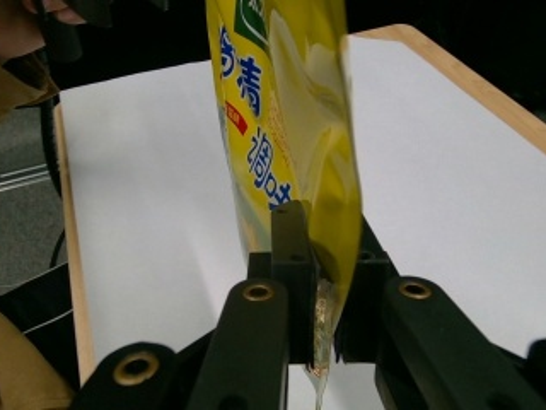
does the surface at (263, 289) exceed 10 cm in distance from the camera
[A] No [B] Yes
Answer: [A] No
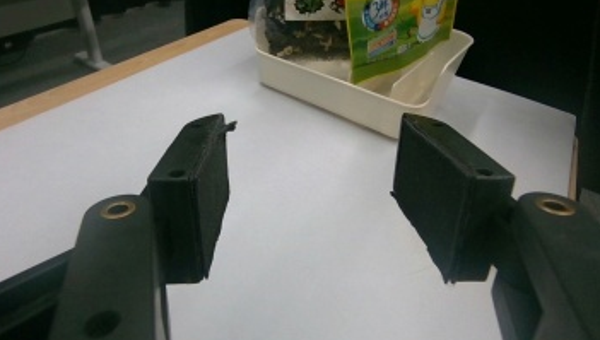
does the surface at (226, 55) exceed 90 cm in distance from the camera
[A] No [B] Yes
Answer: [A] No
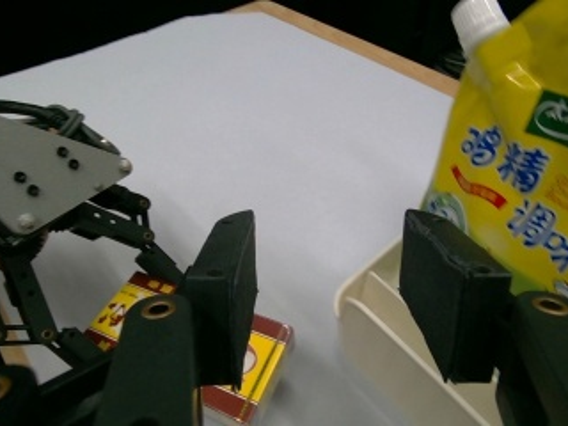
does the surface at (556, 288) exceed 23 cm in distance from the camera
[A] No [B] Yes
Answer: [A] No
